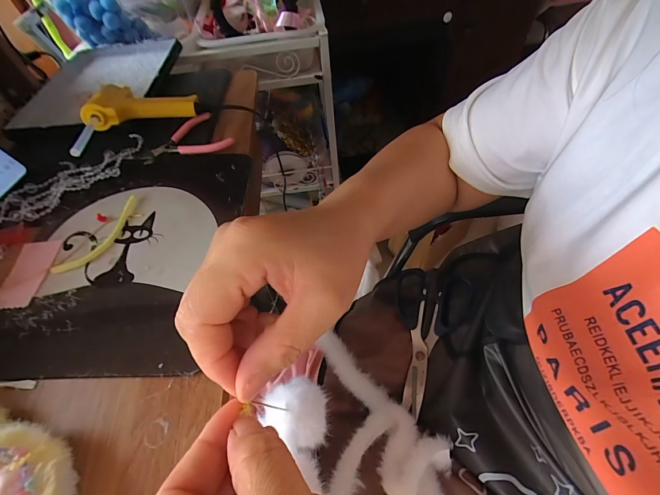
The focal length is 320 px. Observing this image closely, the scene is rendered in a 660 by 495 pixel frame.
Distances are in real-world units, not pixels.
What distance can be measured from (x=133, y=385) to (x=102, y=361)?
35 mm

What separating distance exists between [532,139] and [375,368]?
0.28m

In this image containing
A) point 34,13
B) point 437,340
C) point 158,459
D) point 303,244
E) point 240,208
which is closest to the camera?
point 303,244

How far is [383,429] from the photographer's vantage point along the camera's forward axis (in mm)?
331

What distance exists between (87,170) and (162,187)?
0.354ft

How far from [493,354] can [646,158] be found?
0.21 m

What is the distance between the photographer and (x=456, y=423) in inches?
12.43

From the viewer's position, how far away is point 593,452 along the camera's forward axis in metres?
0.20

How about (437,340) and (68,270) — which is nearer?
(68,270)

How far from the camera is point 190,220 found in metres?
0.32

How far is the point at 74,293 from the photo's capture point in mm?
287

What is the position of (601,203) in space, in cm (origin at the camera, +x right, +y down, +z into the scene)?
(17.5, -2.8, 20.6)

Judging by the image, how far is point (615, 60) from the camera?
7.42 inches

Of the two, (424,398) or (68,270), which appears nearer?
(68,270)

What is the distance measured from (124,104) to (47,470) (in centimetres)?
38.1

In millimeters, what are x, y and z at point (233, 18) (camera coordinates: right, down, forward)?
(-201, -477, 667)

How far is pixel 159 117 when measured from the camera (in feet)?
1.33

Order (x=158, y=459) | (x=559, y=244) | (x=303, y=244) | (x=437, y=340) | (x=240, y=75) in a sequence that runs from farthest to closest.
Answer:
(x=240, y=75) → (x=437, y=340) → (x=559, y=244) → (x=158, y=459) → (x=303, y=244)

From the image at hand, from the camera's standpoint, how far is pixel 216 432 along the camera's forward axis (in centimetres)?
13.5

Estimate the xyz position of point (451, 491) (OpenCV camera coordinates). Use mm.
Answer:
(110, 221, 289)

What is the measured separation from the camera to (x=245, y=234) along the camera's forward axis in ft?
0.44

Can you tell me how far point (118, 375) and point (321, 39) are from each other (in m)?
0.61

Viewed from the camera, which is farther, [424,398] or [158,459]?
[424,398]
